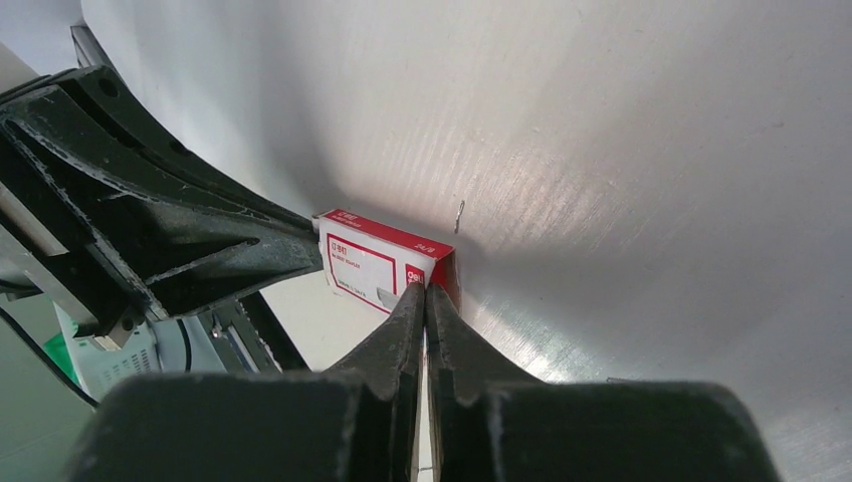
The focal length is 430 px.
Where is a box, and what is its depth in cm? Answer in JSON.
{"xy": [380, 258], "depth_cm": 15.9}
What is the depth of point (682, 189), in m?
0.094
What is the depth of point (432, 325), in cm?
10.5
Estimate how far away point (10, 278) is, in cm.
17.5
